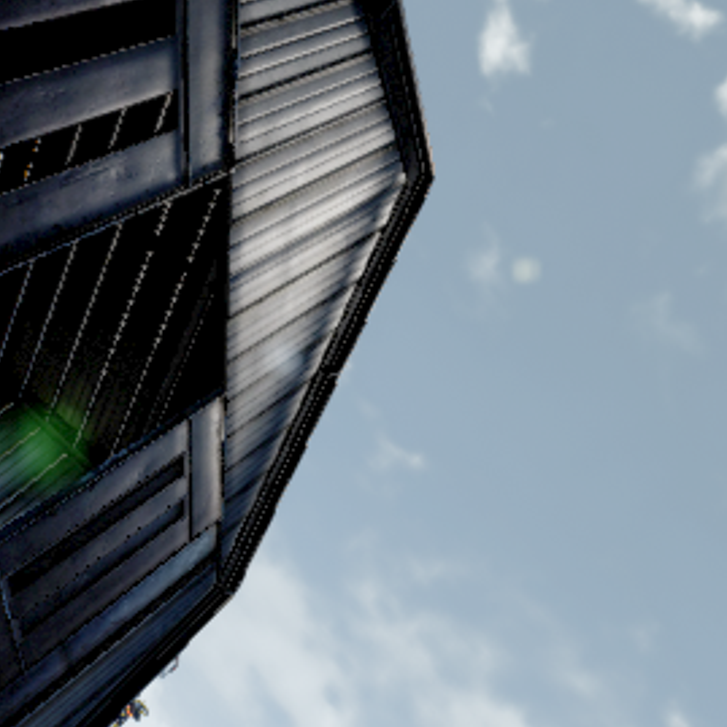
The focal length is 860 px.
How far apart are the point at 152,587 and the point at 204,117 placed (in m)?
12.6

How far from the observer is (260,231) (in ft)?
55.9

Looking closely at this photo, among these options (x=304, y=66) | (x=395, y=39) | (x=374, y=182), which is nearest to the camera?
(x=304, y=66)

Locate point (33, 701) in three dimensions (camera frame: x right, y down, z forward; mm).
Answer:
(-7257, 7361, 20139)

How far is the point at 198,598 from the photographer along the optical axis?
24356 millimetres

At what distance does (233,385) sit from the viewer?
19524 millimetres

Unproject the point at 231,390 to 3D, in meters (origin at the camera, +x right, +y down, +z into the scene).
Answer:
(-2.95, 0.53, 19.55)

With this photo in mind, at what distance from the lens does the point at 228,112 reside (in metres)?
14.2

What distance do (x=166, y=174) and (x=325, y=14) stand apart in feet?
13.4

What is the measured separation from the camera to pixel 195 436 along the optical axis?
1914 centimetres

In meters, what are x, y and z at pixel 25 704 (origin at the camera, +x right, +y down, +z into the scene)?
(-7.45, 7.44, 20.20)

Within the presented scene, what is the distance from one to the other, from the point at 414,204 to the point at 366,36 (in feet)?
17.9

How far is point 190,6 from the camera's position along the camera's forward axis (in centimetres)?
1237

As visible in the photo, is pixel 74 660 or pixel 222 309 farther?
pixel 74 660

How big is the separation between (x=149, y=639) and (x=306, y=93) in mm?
14970

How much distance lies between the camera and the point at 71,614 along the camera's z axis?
19.3m

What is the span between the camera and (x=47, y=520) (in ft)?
54.8

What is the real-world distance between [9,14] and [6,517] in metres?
19.5

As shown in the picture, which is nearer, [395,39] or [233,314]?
[395,39]

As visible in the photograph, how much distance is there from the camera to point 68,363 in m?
27.7

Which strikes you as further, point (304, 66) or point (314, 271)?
point (314, 271)

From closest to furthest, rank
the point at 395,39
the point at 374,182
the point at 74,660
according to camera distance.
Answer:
1. the point at 395,39
2. the point at 374,182
3. the point at 74,660

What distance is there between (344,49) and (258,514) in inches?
524
